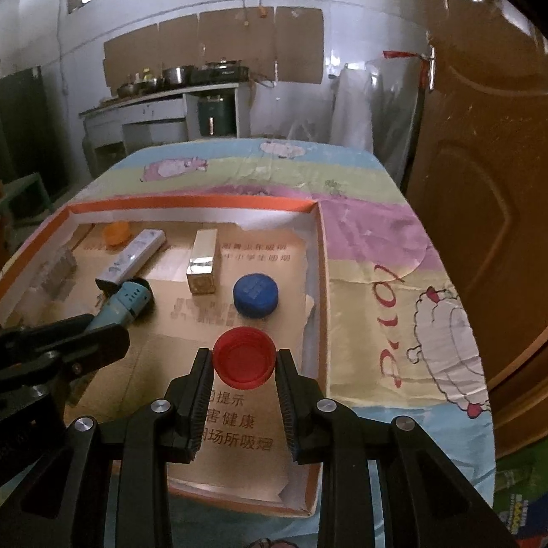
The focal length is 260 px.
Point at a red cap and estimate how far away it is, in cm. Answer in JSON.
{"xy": [245, 354], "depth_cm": 12.1}
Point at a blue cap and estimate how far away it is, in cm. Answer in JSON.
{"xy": [256, 291], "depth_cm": 16.6}
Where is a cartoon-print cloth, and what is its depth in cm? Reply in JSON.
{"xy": [404, 353], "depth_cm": 15.0}
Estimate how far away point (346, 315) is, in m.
0.17
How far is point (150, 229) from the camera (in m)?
0.25
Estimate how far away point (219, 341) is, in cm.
12.5
